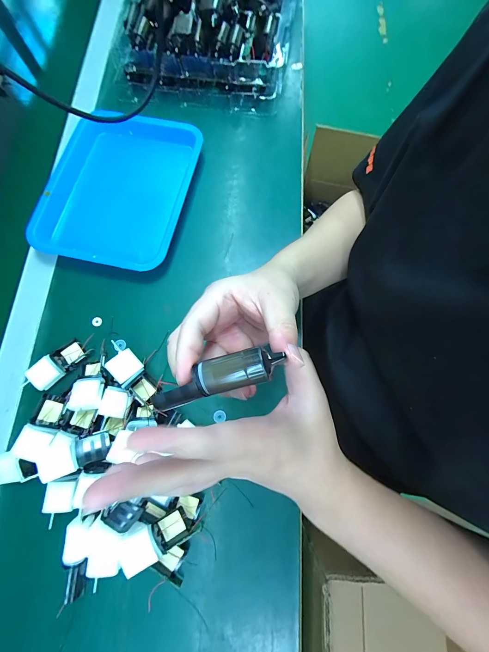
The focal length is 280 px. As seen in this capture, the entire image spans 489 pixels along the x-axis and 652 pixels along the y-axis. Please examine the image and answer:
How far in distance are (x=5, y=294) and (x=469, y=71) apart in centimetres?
139.9

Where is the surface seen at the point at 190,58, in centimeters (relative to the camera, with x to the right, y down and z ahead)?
(-9.6, -47.0, 49.1)

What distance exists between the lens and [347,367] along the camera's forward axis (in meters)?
0.352

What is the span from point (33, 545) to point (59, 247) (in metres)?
0.402

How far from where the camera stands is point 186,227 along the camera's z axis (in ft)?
1.456

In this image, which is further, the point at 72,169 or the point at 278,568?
the point at 72,169

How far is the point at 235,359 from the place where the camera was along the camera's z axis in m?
0.188

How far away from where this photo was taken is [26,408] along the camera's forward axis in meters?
0.383

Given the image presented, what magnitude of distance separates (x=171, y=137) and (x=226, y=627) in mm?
715

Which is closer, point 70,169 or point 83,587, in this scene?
point 83,587

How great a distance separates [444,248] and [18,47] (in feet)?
4.467

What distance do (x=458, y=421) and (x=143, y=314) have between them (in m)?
0.395

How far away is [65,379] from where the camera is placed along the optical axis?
1.304 ft

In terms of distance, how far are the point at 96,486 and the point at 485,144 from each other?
320 mm

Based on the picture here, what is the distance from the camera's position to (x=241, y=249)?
1.510ft

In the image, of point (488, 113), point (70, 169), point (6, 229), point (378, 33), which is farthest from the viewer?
point (378, 33)

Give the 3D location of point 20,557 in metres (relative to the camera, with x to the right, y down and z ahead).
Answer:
(-0.273, 0.282, 0.340)

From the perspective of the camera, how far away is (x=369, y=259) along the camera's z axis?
11.07 inches

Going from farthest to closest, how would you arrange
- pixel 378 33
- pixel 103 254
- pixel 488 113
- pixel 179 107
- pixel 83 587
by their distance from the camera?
pixel 378 33, pixel 179 107, pixel 103 254, pixel 83 587, pixel 488 113

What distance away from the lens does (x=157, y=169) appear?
0.509 meters

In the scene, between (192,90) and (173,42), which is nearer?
(173,42)

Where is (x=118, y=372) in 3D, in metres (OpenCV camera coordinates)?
(-0.165, 0.060, 0.366)

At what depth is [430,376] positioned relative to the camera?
0.799ft
